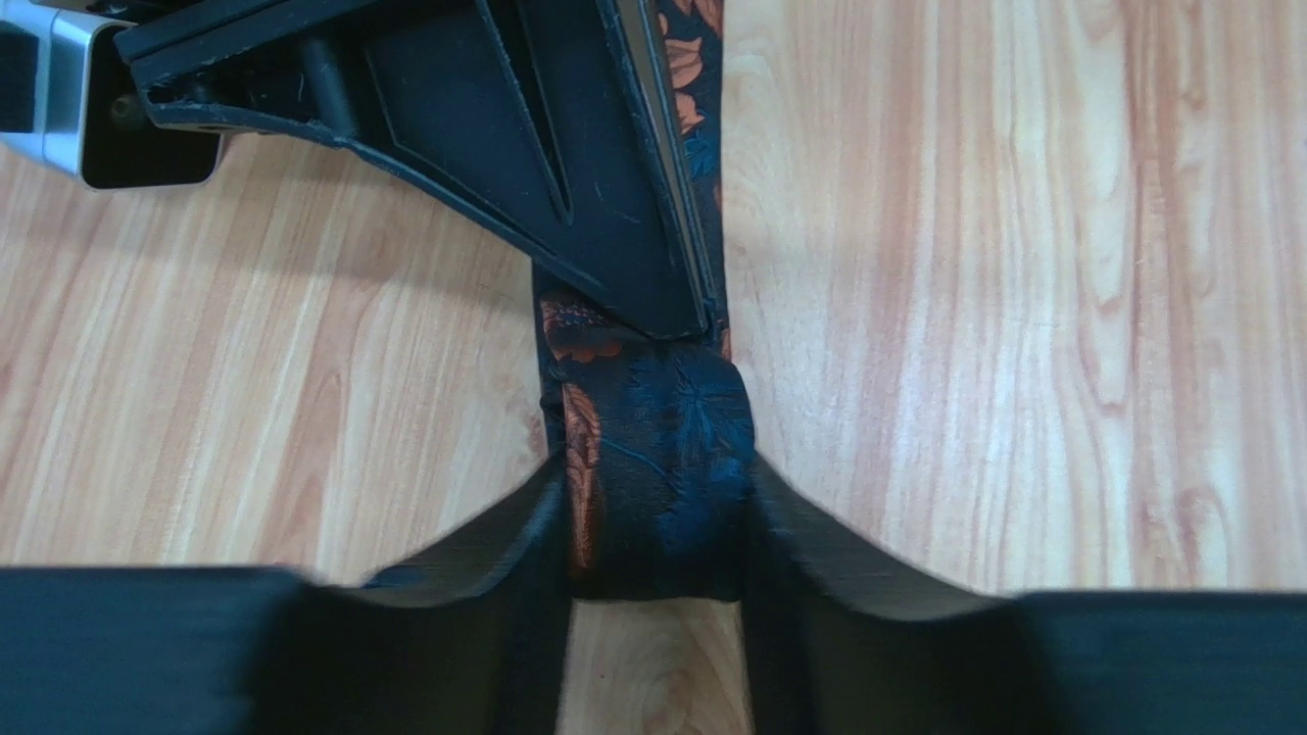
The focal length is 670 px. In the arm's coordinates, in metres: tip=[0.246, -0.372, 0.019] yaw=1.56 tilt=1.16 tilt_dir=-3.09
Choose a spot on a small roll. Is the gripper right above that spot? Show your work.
Small roll: at (661, 460)
Going straight down, the gripper lands at: (659, 458)
Gap right in the image ~ 0.006 m
Gap up in the image ~ -0.006 m
Image right, in the arm's axes = (cos(yaw), sin(yaw)) = (cos(1.56), sin(1.56)) = (0.011, 1.000)
Image up, in the arm's axes = (-sin(yaw), cos(yaw)) = (-1.000, 0.011)
Move = gap right * image right + gap up * image up = 0.006 * (0.011, 1.000) + (-0.006) * (-1.000, 0.011) = (0.006, 0.006) m
Goal = tip + move = (0.246, -0.372) + (0.006, 0.006) = (0.252, -0.366) m
Length of the move = sqrt(0.006**2 + 0.006**2) = 0.008 m
Lined up (within 0.02 m)? 0.008 < 0.02, so yes
